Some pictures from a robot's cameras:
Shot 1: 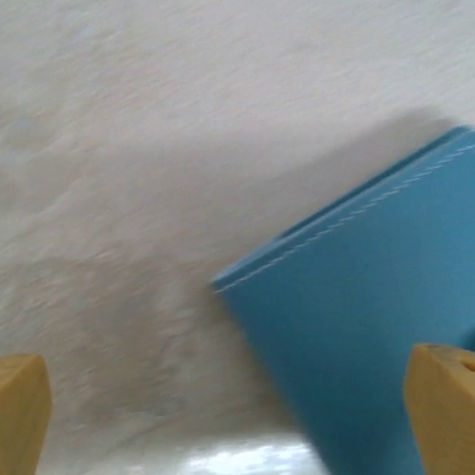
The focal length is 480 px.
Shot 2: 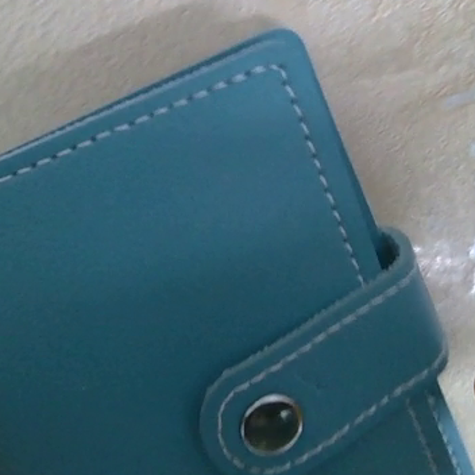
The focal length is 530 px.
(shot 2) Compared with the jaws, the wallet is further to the left in the image.
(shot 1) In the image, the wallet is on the right.
